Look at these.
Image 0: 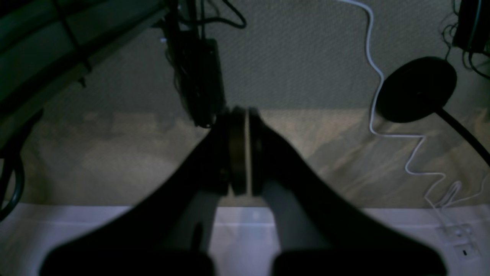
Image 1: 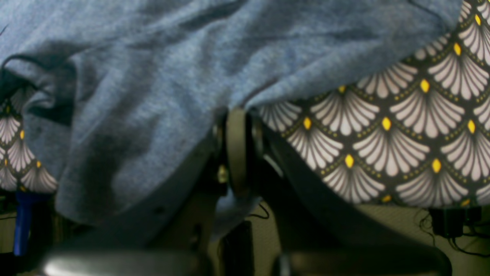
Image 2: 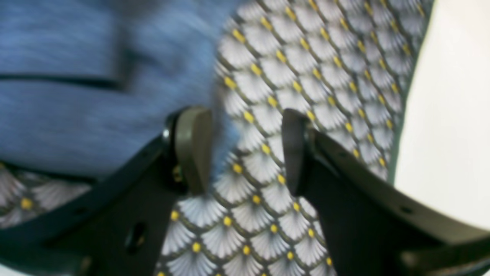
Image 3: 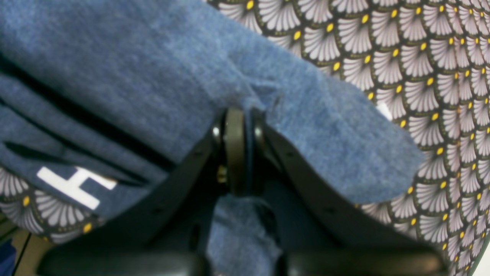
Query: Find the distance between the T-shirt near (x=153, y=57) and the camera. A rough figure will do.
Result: Looks like 0.11 meters.
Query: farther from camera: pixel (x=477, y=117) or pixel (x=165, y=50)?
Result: Pixel (x=477, y=117), by depth.
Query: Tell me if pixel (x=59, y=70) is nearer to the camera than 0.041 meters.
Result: no
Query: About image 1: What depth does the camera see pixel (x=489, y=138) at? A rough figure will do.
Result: I'd estimate 0.10 meters.
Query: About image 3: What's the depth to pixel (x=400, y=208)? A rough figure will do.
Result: 0.18 meters, roughly.
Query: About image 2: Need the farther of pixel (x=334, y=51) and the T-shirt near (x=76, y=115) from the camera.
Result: Pixel (x=334, y=51) is more distant.
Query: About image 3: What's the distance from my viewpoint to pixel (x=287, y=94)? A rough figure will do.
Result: About 0.13 meters.
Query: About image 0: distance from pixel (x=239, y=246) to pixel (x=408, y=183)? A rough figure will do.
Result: Best guess: 0.80 meters.
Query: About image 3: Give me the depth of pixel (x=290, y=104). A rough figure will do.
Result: 0.13 meters or so.
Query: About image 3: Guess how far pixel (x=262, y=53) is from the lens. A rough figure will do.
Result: Somewhere near 0.12 meters.
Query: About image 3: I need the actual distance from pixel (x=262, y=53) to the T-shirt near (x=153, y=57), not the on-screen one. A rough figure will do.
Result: Looks like 0.06 meters.
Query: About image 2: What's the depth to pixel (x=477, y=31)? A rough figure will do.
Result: It's about 0.31 meters away.
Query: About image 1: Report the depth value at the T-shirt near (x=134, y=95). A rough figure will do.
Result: Approximately 0.11 meters.
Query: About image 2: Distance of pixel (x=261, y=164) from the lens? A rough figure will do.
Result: I'd estimate 0.16 meters.
